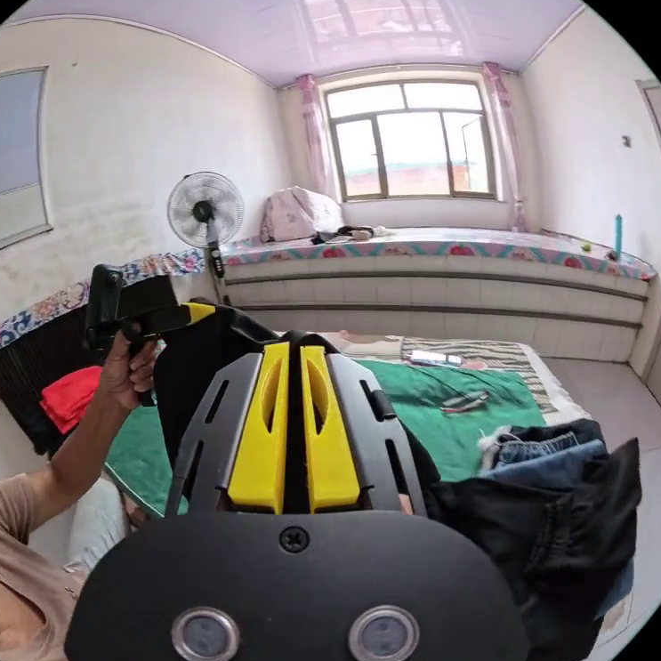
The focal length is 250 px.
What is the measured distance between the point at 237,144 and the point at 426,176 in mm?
2541

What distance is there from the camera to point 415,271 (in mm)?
1598

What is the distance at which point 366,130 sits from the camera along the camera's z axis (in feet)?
9.859

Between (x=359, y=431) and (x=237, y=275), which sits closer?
(x=359, y=431)

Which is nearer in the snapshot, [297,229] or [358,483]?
[358,483]

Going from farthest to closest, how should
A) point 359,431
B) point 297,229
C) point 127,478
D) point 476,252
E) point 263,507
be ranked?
point 297,229 → point 476,252 → point 127,478 → point 359,431 → point 263,507

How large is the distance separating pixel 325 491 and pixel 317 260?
178.2 centimetres

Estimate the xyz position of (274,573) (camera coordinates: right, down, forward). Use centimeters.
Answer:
(-1.0, 4.8, 3.4)

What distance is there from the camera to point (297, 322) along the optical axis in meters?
2.012

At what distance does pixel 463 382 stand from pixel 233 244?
7.728ft

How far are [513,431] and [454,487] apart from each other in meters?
0.198

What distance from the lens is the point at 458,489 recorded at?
0.411 metres

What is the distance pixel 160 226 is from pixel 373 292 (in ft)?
5.437

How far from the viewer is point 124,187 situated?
1.189 m

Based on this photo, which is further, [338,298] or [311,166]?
[311,166]

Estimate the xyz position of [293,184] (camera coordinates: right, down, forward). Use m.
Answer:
(-0.508, -2.177, 3.357)

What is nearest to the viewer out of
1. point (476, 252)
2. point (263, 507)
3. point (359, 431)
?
point (263, 507)

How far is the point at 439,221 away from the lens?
3168 mm

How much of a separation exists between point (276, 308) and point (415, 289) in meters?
1.093

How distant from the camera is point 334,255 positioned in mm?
1703

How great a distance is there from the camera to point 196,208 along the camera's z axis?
1.287 m

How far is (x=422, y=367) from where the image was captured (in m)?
0.881

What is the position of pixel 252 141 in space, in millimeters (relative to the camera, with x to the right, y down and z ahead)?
(-867, -2292, 2425)
